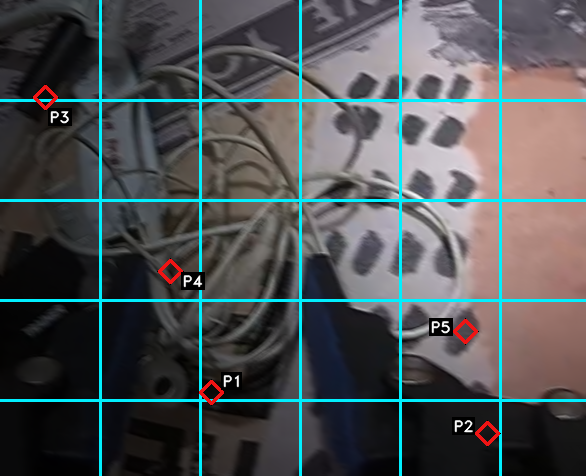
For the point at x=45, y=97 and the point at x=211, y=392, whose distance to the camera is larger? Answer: point at x=45, y=97
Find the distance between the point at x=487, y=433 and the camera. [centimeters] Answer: 7.5
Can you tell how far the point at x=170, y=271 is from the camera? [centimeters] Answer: 13.7
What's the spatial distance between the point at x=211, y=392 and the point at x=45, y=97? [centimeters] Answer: 11.1
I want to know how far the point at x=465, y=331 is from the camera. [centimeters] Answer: 12.3
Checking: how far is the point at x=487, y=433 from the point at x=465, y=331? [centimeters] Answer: 5.0
